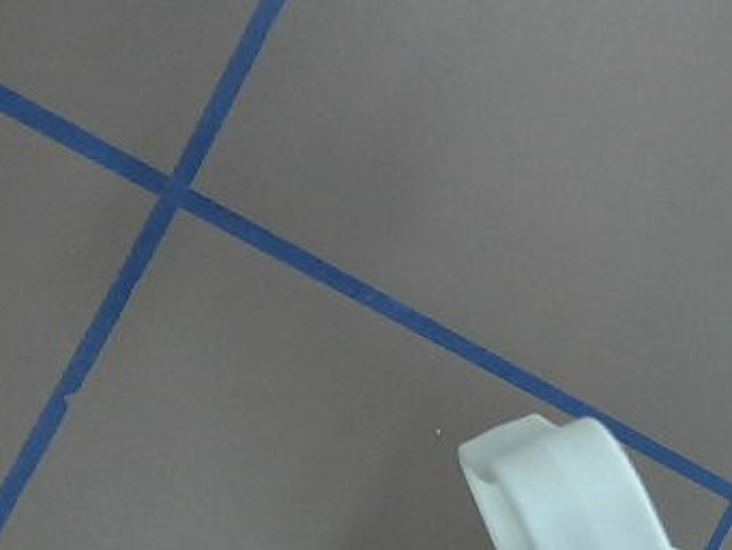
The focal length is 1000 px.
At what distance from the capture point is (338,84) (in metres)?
0.469

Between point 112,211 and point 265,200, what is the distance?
0.069 meters

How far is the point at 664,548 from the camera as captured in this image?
16.2cm

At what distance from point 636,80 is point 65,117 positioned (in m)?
0.289

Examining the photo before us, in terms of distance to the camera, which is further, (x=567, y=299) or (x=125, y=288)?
(x=567, y=299)

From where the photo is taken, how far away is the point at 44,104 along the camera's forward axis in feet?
1.398

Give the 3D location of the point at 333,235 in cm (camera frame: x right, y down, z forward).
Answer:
(-1.5, -1.9, 48.2)

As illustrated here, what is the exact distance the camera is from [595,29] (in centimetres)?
51.1

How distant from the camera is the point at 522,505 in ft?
0.529

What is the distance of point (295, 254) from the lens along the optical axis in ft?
1.563

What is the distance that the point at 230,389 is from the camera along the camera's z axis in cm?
47.7

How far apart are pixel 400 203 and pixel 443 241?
1.23 inches

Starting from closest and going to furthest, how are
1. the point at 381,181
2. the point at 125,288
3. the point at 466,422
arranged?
the point at 125,288
the point at 381,181
the point at 466,422

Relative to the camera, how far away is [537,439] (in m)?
0.168

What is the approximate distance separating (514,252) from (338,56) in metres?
0.137

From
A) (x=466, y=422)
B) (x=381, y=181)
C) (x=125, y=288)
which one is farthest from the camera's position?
(x=466, y=422)

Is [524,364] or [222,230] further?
[524,364]

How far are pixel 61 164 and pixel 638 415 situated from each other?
13.44 inches

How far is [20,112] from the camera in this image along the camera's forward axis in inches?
16.67

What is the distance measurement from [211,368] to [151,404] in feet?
0.105

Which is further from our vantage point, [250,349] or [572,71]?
[572,71]

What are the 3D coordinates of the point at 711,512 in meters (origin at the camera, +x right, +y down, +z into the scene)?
(0.211, 0.145, 0.598)

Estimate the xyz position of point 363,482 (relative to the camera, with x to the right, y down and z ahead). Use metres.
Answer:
(-0.001, 0.107, 0.511)
